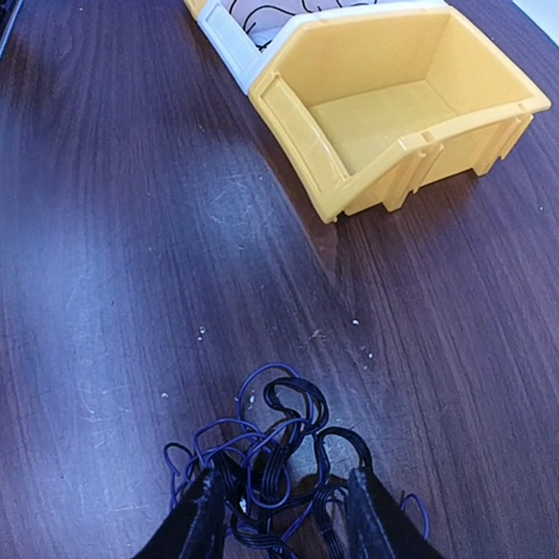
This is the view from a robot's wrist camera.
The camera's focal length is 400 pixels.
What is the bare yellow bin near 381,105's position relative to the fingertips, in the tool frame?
right: 82 mm, up: 97 mm and forward: 268 mm

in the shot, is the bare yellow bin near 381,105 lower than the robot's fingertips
no

